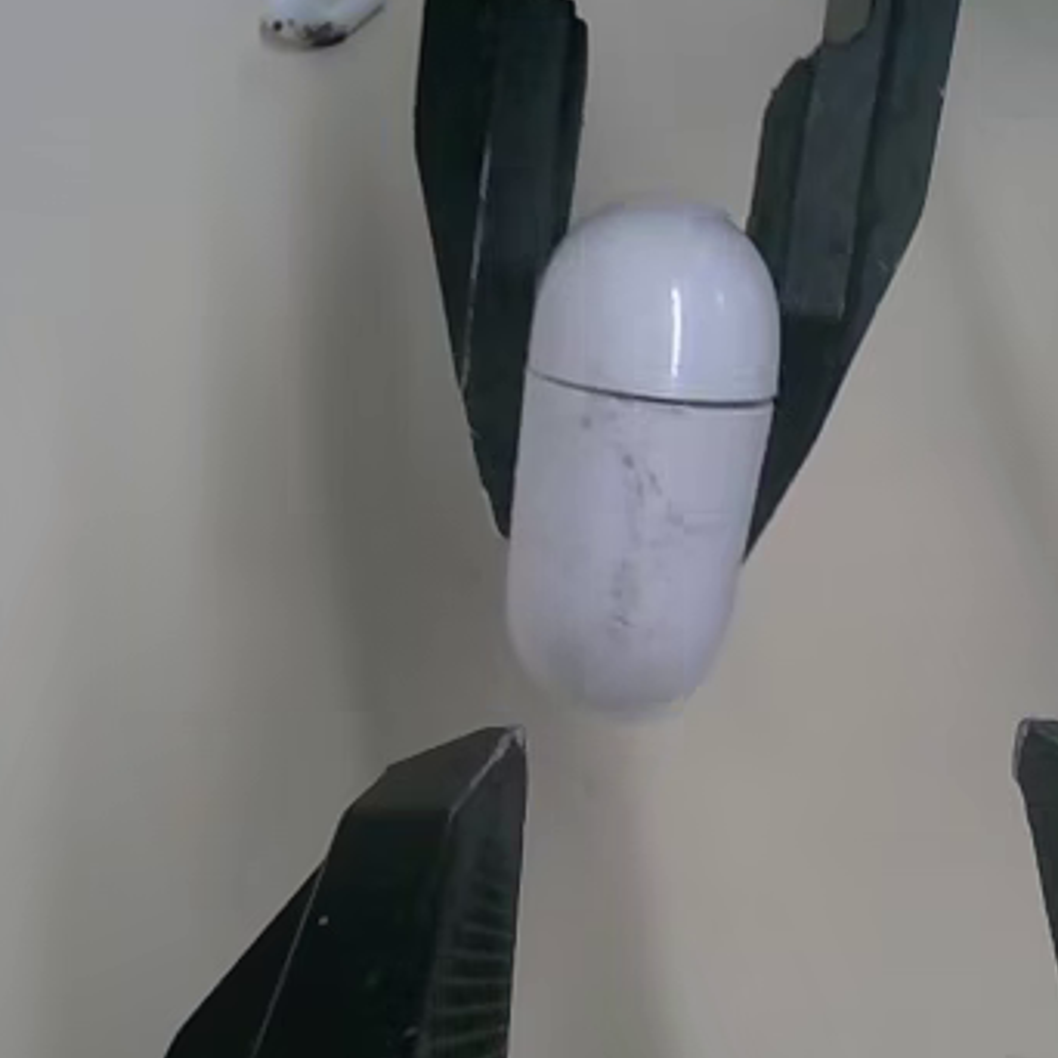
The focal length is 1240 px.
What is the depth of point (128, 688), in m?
0.199
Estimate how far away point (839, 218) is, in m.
0.109
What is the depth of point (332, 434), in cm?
22.3
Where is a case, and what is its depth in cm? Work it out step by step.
Location: (638, 462)
Opposite edges: (612, 709), (672, 209)
Size in the image = √((672 - 612)² + (709 - 209)²) = 504 px
Physical size ≈ 4.1 cm
Depth = focal length · physical size / size in the image = 1240 · 4.1 / 504 = 10.1 cm
